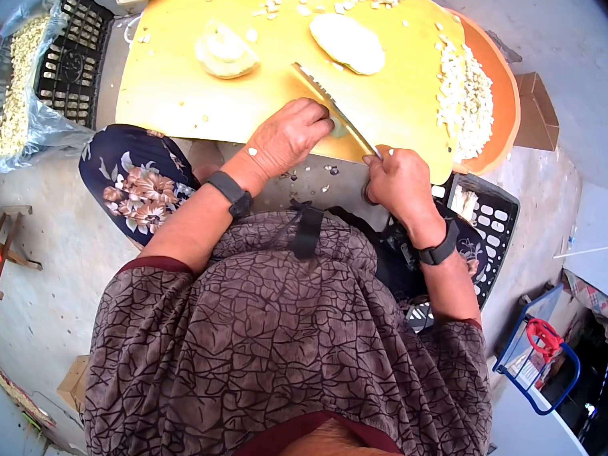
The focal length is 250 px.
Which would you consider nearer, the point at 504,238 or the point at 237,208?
the point at 237,208

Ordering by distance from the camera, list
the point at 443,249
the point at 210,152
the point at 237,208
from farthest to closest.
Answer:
the point at 210,152
the point at 237,208
the point at 443,249

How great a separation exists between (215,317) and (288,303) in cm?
7.1

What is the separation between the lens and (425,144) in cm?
39.1

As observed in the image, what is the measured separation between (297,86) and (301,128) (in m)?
0.10

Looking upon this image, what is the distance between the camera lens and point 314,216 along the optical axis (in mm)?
394

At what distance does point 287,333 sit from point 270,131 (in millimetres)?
238

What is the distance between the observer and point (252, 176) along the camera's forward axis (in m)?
0.31

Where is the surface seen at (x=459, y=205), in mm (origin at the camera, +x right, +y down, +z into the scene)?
(557, -82, 754)

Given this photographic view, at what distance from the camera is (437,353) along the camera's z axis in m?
0.25

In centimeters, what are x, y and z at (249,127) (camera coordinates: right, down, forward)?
(-7.7, -14.6, 33.0)

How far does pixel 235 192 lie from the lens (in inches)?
11.40

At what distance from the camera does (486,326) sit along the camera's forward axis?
3.872 ft

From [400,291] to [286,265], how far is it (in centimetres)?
23.7

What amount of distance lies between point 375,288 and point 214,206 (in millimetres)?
219

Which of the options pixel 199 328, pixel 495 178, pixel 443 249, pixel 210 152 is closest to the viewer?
pixel 199 328

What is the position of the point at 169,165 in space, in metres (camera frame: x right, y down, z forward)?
(-0.186, -0.089, 0.300)

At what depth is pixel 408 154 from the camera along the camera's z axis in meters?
0.26

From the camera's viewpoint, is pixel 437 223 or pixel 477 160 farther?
pixel 477 160

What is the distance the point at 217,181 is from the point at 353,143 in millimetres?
213

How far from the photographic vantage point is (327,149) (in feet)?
1.20

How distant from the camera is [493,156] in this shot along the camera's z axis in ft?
2.06
